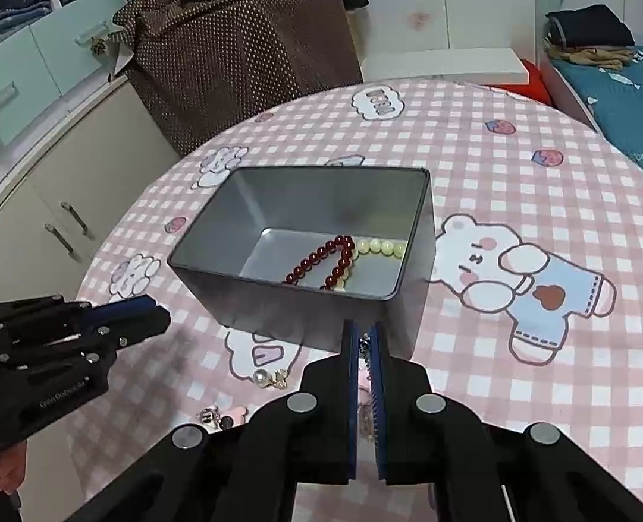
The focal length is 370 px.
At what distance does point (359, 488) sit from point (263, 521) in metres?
0.14

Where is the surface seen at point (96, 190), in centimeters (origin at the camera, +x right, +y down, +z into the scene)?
(-58.1, -16.9, 79.9)

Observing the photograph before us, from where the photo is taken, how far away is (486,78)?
106.4 centimetres

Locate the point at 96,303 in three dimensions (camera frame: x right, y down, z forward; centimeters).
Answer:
(-22.5, 4.5, 31.5)

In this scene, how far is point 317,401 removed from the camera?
0.268 feet

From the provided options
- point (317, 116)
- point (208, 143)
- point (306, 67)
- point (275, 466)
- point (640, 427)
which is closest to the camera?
point (275, 466)

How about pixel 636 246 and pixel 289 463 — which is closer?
pixel 289 463

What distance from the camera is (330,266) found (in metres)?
0.26

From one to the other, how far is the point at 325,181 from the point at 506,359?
0.522ft

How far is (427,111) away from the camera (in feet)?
1.22

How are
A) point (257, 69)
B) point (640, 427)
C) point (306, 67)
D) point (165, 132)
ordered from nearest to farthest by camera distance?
point (640, 427) → point (257, 69) → point (306, 67) → point (165, 132)

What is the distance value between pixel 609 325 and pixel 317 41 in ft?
3.21

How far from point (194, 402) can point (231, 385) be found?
3.0 centimetres

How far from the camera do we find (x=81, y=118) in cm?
73.6

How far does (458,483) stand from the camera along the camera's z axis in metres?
0.05

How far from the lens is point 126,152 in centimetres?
88.6

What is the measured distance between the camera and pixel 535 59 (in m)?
1.17

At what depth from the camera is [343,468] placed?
0.222ft

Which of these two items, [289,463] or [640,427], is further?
[640,427]

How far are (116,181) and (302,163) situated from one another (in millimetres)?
741

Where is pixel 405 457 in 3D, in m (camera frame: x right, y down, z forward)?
(0.016, 0.041, 0.067)

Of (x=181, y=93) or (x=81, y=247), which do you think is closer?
(x=81, y=247)

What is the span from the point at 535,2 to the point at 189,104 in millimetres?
1328
